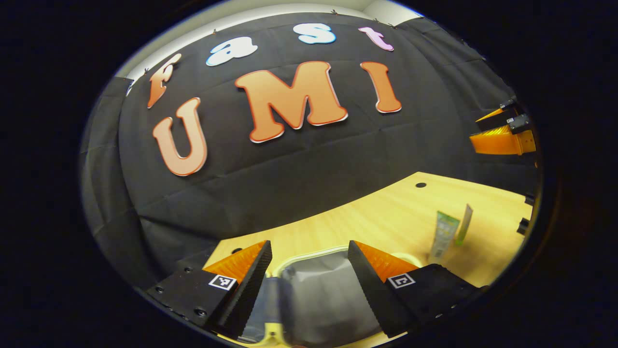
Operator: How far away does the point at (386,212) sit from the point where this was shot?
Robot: 52.7 centimetres.
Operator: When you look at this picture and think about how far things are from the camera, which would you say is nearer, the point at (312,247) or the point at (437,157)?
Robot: The point at (312,247).
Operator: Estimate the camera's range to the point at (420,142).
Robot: 66.2 centimetres.
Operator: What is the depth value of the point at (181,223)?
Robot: 56.4 centimetres.
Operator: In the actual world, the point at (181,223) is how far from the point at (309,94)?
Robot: 91.3 centimetres.
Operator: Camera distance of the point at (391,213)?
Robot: 50.9 centimetres.
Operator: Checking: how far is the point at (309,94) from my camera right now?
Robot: 51.1 centimetres.
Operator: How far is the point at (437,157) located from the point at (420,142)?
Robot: 21.0 centimetres.
